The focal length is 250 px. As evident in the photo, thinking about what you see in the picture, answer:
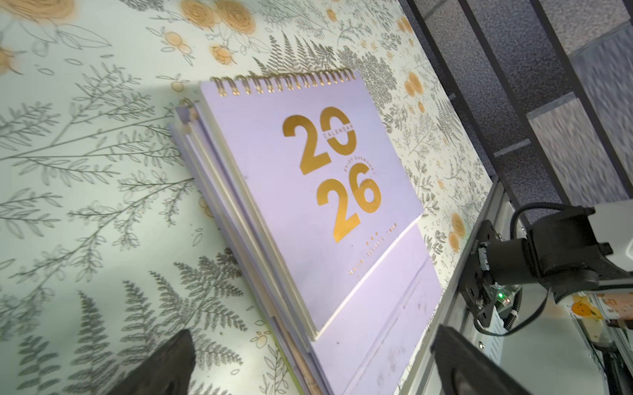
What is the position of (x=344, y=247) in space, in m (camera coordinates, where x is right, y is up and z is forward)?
(0.018, -0.030, 0.158)

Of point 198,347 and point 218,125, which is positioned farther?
point 198,347

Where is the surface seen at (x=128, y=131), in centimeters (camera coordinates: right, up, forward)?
(-12.2, 4.0, 15.9)

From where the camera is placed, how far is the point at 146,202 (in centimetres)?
15.3

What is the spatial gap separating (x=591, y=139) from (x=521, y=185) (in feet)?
0.47

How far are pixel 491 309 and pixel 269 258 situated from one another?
1.266 feet

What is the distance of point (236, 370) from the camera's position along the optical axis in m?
0.16

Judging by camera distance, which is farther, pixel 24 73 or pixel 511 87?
pixel 511 87

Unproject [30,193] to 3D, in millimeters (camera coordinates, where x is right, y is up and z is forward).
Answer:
(-146, 2, 123)

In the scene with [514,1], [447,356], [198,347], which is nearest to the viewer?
[447,356]

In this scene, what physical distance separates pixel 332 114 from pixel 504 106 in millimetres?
584

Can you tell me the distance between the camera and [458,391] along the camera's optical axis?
0.271 feet

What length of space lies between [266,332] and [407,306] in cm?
10.8

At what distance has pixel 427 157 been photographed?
16.49 inches

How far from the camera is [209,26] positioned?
224 millimetres

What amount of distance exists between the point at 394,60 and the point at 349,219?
40.1 cm

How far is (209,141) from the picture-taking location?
0.14 meters

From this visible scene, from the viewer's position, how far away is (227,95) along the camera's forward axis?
0.13 meters

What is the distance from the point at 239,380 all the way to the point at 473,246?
41.0cm

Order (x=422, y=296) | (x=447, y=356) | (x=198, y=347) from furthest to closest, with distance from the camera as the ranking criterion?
(x=422, y=296)
(x=198, y=347)
(x=447, y=356)

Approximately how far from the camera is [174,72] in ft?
0.62

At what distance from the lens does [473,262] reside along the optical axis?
0.39 m

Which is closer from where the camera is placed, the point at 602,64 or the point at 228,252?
the point at 228,252
